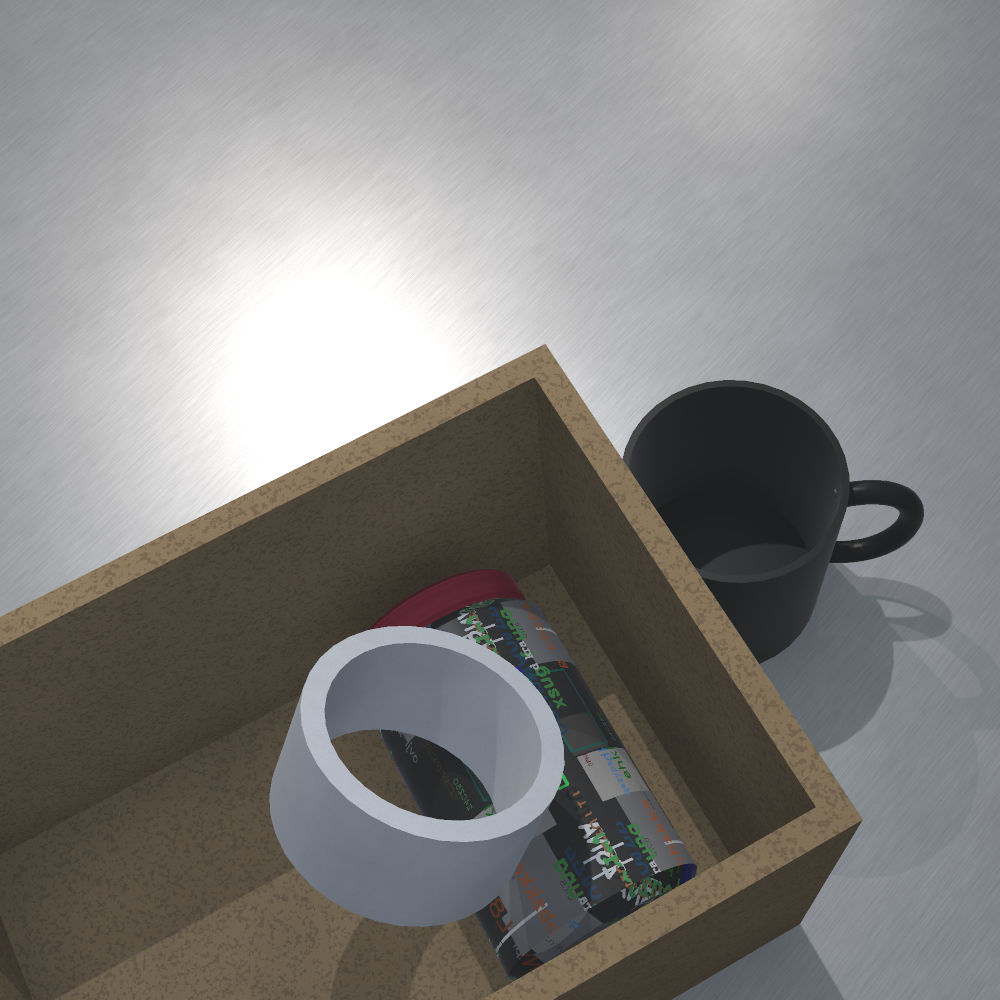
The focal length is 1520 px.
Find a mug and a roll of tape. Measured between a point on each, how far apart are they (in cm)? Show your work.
Mug: pixel (759, 501), depth ~ 70.0 cm
Roll of tape: pixel (388, 840), depth ~ 47.8 cm
Gap in the image plane ~ 18.8 cm
Depth gap = 70.0 - 47.8 = 22.2 cm
Straight-line distance = sqrt(gap in the image plane**2 + depth gap**2) = sqrt(18.8**2 + 22.2**2) = 29.1 cm
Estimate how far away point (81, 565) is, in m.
0.712
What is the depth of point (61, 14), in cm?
86.7
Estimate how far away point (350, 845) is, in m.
0.486
